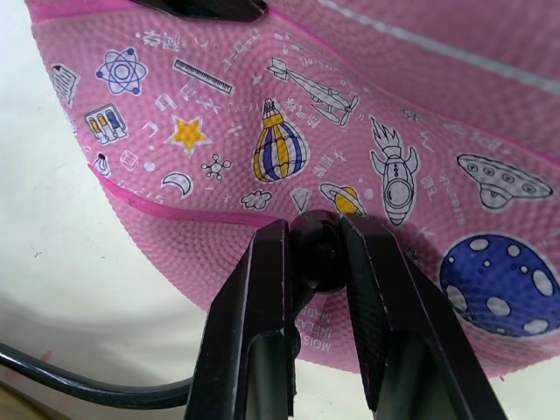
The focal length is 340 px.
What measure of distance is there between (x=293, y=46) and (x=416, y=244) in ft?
0.194

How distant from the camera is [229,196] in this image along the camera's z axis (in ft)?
0.326

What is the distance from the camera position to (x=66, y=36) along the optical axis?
8.6 centimetres

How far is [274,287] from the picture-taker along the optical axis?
0.220 ft

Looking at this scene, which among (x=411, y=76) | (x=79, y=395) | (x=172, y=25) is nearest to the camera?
(x=411, y=76)

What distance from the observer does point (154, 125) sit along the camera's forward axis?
0.090 meters

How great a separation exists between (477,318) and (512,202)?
27 mm

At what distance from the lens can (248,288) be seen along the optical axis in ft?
0.220

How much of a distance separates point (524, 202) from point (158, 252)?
0.303ft

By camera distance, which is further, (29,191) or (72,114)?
(29,191)

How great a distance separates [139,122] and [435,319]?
0.276 ft

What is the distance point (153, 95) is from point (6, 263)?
133 mm

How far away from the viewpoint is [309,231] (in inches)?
3.85

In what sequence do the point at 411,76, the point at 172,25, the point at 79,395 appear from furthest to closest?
1. the point at 79,395
2. the point at 172,25
3. the point at 411,76

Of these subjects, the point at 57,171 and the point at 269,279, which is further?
the point at 57,171

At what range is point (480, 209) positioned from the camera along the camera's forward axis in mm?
72

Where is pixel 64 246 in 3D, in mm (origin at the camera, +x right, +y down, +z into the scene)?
(-103, 19, 159)

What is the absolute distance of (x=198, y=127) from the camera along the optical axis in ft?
0.299

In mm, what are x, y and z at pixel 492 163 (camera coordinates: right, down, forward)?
(43, -9, 68)

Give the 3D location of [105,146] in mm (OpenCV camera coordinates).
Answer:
(-48, -16, 92)

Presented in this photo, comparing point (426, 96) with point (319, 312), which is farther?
point (319, 312)

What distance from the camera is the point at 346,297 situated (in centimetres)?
9.9
